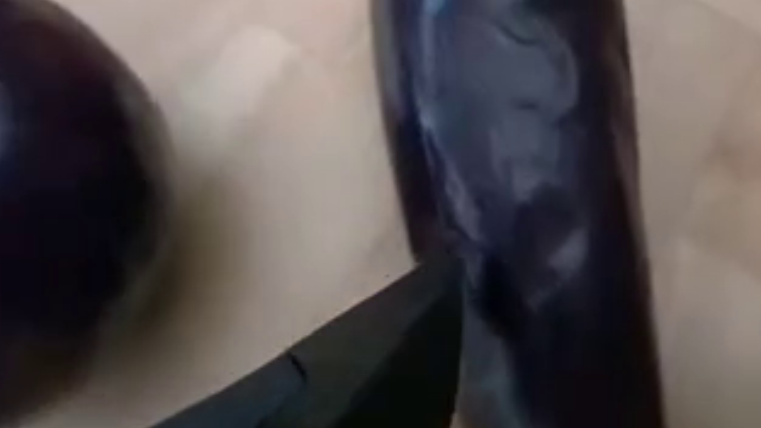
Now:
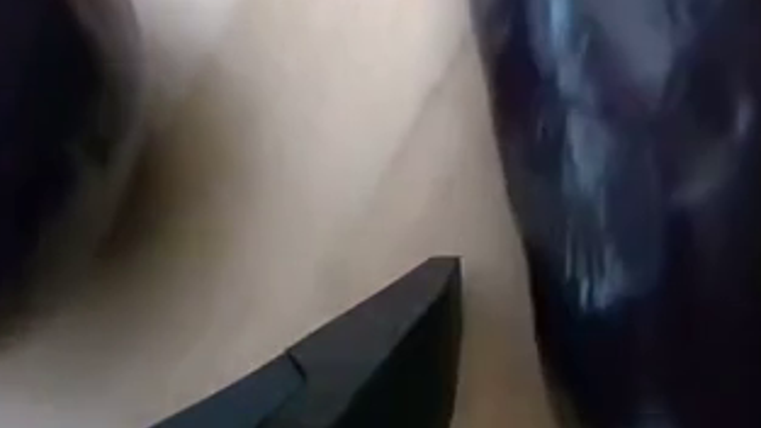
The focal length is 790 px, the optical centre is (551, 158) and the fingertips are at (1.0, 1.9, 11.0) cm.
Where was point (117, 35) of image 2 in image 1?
[159, 158]
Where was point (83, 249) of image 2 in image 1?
[124, 328]
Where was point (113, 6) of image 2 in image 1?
[156, 135]
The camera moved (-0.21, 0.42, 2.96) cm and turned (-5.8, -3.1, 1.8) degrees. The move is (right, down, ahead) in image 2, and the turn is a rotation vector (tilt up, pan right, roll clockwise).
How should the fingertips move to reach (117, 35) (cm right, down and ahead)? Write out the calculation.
In image 1: (159, 158)
Lens distortion: small
Without the rotation = (159, 158) rotated by (5.8, 3.1, -1.8) degrees = (208, 90)
Parallax in x = 208 - 117 = 91 px
Pixels from centre = 208 - 551 = -343 px
Depth = (focal length × move right - pixels from centre × move ahead) / parallax = (790 × (-0.21) - (-343) × 2.96) / 91 = (-165.9 - (-1015.28)) / 91 = 849.38 / 91 = 9.3 cm
Right of the camera = (x - centre x) × depth / focal length = (117 - 551) × 9.3 / 790 = -5.1 cm
Down from the camera = (y - centre y) × depth / focal length = (35 - 158) × 9.3 / 790 = -1.4 cm
Offset = (right, down, depth) - fingertips = (-5.1, -1.4, 9.3) - (1.0, 1.9, 11.0) = (-6.1, -3.3, -1.7) cm
Between the fingers? no
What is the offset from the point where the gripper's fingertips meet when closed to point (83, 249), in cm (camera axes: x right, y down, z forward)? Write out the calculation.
In image 1: (124, 328)
Lens distortion: small
Without the rotation = (124, 328) rotated by (5.8, 3.1, -1.8) degrees = (188, 254)
Parallax in x = 188 - 83 = 105 px
Pixels from centre = 188 - 551 = -363 px
Depth = (focal length × move right - pixels from centre × move ahead) / parallax = (790 × (-0.21) - (-363) × 2.96) / 105 = (-165.9 - (-1074.48)) / 105 = 908.58 / 105 = 8.7 cm
Right of the camera = (x - centre x) × depth / focal length = (83 - 551) × 8.7 / 790 = -5.2 cm
Down from the camera = (y - centre y) × depth / focal length = (249 - 158) × 8.7 / 790 = 1.0 cm
Offset = (right, down, depth) - fingertips = (-5.2, 1.0, 8.7) - (1.0, 1.9, 11.0) = (-6.2, -0.9, -2.3) cm
Between the fingers? no
